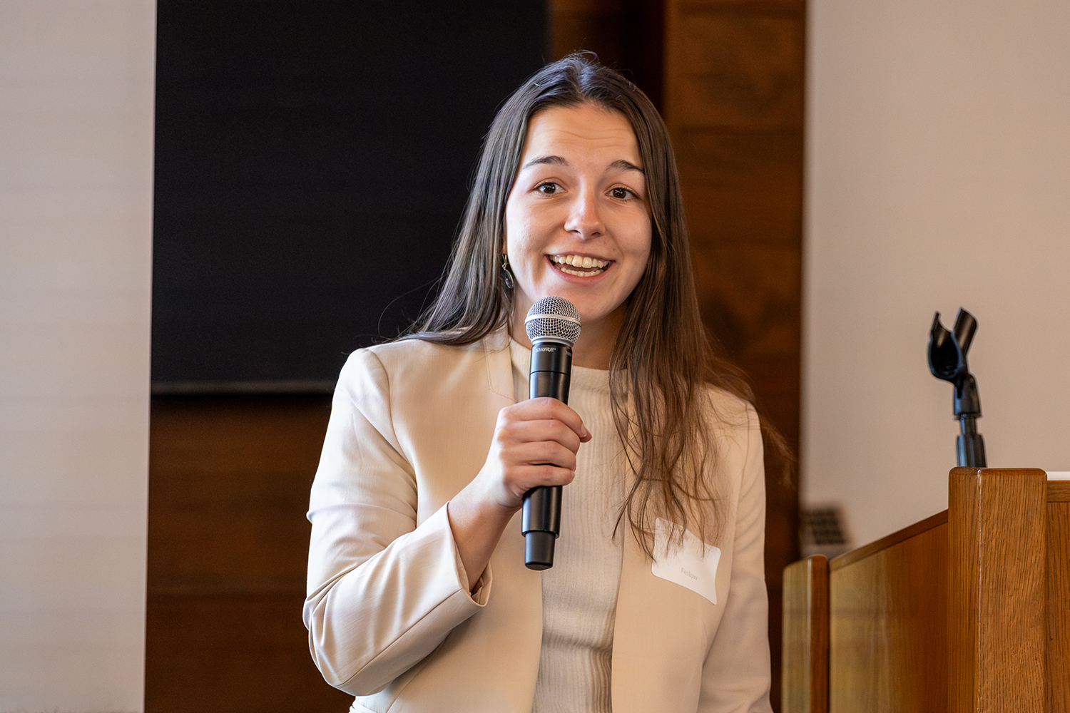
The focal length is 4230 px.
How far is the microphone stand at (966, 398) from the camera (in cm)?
409.5
